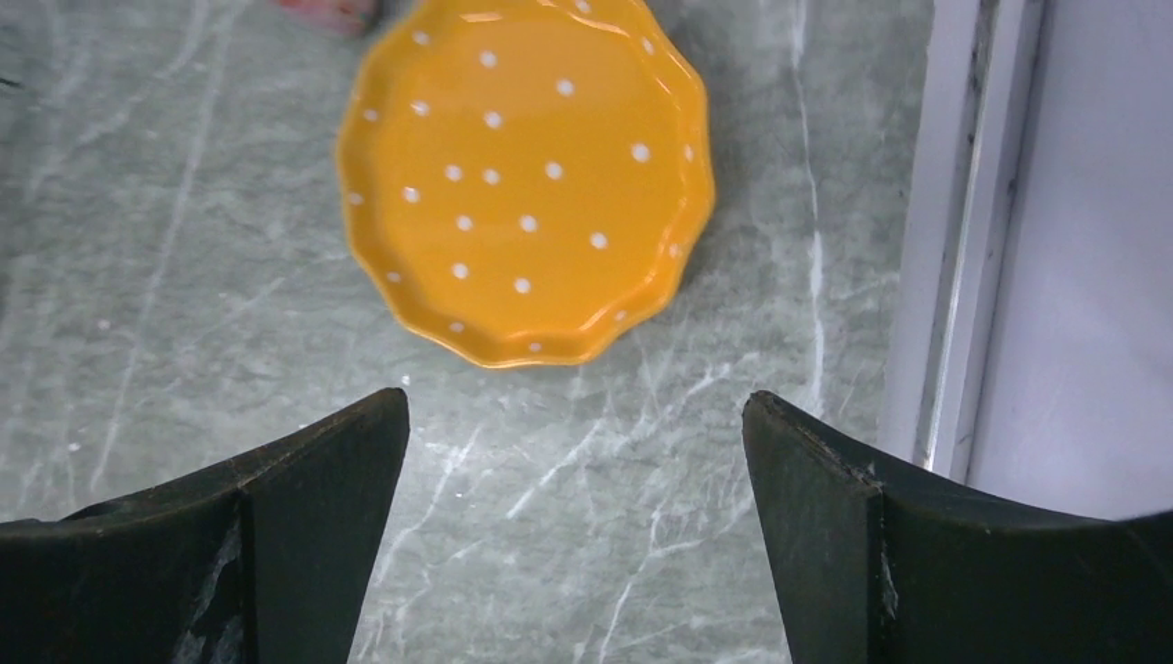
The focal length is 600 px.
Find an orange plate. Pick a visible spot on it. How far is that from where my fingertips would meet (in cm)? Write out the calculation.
Where the fingertips would meet: pixel (574, 404), depth ≈ 14.9 cm
Orange plate: pixel (527, 172), depth ≈ 30.9 cm
Ahead = object depth - fingertip depth = 30.9 - 14.9 = 16.0 cm
Right of the fingertips ≈ -3.0 cm
Down from the fingertips ≈ -9.9 cm
Total distance = sqrt(ahead^2 + right^2 + down^2) = sqrt(16.0^2 + (-3.0)^2 + (-9.9)^2) = 19.1 cm
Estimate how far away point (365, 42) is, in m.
0.331
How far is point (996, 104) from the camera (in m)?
0.277
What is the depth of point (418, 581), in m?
0.366
